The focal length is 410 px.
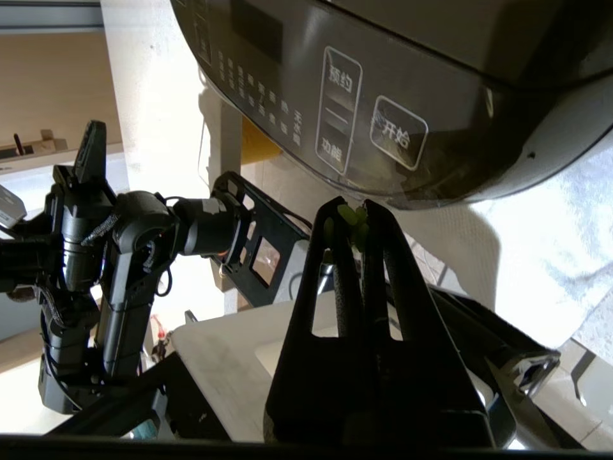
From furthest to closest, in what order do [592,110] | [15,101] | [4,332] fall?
[4,332] > [15,101] > [592,110]

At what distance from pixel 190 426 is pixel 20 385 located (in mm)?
3215

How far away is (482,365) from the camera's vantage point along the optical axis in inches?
15.81

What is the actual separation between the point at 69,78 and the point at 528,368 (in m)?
2.61

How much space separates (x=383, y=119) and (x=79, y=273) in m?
0.49

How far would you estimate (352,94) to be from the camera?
13.5 centimetres

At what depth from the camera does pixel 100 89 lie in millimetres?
2425

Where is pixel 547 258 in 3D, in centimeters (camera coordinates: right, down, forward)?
(17.2, 2.0, 29.2)

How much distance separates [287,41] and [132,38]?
2.821 feet

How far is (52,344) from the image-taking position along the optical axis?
0.54m

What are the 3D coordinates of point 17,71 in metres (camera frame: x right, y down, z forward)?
(-1.505, -0.826, 2.165)

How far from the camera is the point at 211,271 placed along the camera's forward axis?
3.006 ft

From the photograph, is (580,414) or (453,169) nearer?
(453,169)

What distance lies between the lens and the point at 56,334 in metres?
0.53

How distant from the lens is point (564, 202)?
27.1 cm

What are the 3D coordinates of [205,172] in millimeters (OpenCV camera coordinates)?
(-186, -107, 761)

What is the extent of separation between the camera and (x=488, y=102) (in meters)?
0.10

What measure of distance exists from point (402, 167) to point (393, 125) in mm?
14

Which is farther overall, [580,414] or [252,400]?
[580,414]

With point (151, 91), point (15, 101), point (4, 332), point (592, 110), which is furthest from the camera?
point (4, 332)

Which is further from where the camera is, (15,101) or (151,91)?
(15,101)

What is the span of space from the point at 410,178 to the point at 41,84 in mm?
2695

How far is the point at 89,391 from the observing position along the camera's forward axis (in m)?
0.60
